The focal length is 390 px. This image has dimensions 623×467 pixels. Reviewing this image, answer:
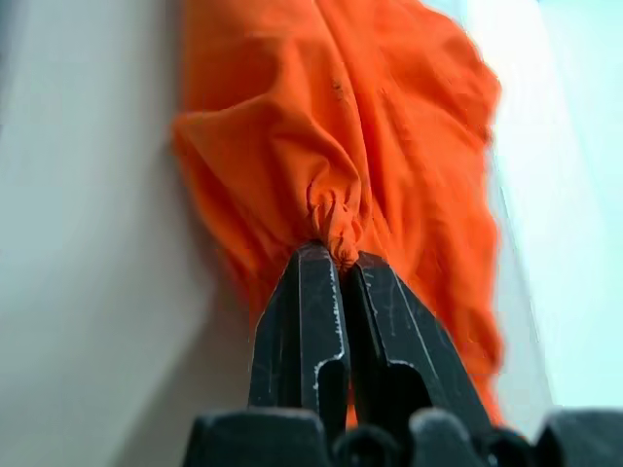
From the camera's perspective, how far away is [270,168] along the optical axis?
0.102 meters

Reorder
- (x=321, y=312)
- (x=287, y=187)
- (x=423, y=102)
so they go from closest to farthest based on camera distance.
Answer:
(x=321, y=312) → (x=287, y=187) → (x=423, y=102)

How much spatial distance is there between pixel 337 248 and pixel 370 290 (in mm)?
16

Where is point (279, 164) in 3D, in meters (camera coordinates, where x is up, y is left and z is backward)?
(0.018, 0.007, -0.100)

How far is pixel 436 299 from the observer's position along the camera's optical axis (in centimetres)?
13.1

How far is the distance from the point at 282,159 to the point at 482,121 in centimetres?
16.9

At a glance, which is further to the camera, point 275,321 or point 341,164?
point 341,164

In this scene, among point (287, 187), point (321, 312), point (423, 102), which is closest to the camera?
point (321, 312)

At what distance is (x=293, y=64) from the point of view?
4.28 inches

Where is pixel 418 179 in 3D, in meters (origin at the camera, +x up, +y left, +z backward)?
(0.020, -0.042, -0.146)

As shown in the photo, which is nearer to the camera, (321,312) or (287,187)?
(321,312)

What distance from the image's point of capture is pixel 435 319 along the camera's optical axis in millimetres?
67

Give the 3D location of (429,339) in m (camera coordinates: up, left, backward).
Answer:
(-0.017, -0.020, -0.063)

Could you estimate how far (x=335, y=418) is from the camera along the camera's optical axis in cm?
5.8

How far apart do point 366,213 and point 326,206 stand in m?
0.015

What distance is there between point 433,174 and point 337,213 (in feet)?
0.250

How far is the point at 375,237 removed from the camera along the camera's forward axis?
0.348ft

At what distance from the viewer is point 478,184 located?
0.192 metres

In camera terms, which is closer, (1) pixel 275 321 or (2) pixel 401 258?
(1) pixel 275 321

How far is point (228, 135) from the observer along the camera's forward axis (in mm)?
107

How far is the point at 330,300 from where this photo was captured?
6.8 centimetres

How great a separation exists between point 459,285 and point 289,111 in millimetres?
83

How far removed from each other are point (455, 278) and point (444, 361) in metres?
0.080
